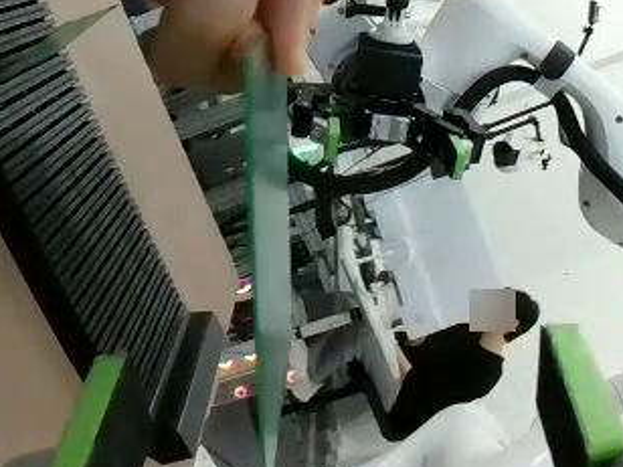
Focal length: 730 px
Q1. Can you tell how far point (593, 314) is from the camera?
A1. ~170.9 inches

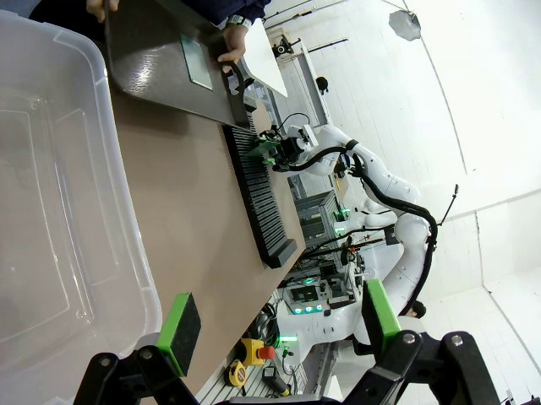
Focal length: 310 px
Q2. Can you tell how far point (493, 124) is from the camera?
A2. ~135.9 inches

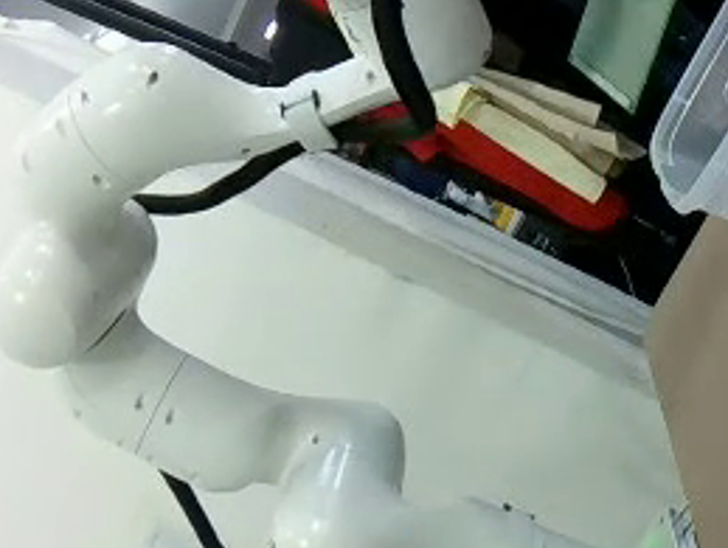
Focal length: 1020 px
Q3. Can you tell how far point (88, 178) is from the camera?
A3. ~29.1 inches

